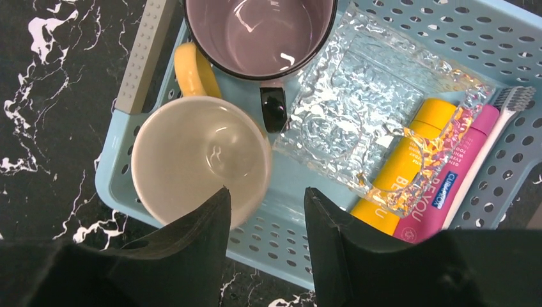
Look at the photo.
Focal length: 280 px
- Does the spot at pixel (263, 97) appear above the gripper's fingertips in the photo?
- yes
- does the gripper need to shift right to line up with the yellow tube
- yes
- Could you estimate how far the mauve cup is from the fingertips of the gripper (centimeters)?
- 15.1cm
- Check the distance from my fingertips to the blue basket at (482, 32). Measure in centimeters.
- 17.7cm
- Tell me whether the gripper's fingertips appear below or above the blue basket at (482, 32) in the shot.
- below
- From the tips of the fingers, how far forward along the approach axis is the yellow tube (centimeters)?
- 6.0cm
